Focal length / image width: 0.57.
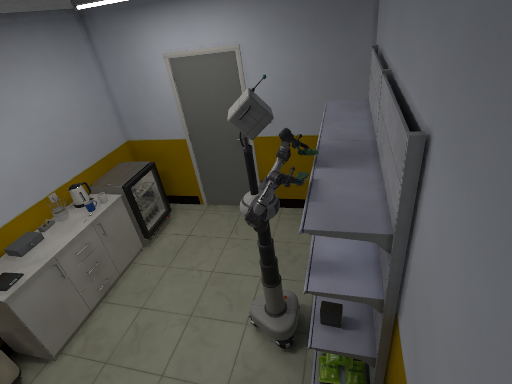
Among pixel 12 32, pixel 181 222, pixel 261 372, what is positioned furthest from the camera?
pixel 181 222

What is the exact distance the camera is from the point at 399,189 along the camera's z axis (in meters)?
1.095

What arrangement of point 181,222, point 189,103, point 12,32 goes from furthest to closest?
point 181,222, point 189,103, point 12,32

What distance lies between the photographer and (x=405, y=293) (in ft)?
4.083

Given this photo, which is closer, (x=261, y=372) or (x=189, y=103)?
(x=261, y=372)

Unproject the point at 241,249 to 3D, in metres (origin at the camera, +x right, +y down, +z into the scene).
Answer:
(-0.168, 0.668, 3.482)

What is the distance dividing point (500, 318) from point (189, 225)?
3.759 metres

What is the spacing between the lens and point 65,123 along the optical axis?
3.197 metres

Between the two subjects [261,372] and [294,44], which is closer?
[261,372]

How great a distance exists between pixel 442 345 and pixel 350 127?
167.3 centimetres

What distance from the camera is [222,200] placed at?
428.0 centimetres

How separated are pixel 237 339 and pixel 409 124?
2.161 meters

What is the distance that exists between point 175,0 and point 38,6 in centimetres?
118.6

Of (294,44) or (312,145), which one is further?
(312,145)

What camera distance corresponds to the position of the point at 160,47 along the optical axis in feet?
10.830

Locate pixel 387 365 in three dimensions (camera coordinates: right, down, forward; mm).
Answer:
(734, 968, 1673)

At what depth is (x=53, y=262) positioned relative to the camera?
253.8cm

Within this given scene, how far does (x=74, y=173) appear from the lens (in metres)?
3.317

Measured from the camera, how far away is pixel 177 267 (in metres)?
3.375

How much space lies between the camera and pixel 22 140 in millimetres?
2775

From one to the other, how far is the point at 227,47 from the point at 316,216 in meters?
2.442

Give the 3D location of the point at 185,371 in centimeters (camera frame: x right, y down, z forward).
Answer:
(-55.9, 142.2, 237.6)

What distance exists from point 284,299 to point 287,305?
0.063 m
